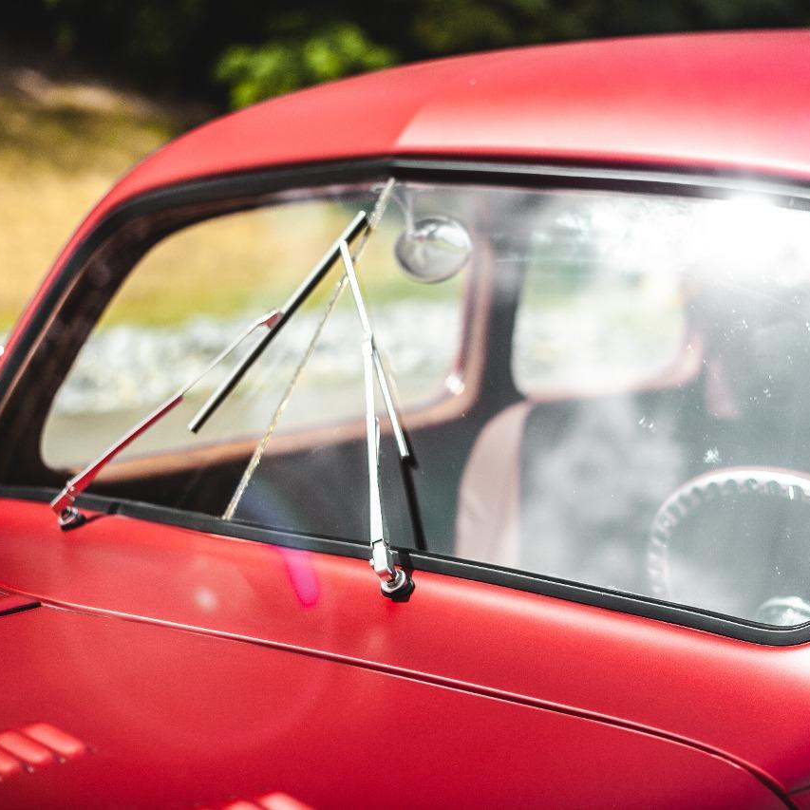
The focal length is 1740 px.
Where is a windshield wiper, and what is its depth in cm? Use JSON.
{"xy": [272, 325], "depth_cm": 189.2}
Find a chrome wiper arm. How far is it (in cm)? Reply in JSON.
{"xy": [371, 442], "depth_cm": 176.2}
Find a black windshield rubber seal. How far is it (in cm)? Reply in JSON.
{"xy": [551, 180], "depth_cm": 183.7}
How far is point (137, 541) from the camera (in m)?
1.86
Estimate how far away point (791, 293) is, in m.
1.75
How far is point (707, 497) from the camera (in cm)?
183.6
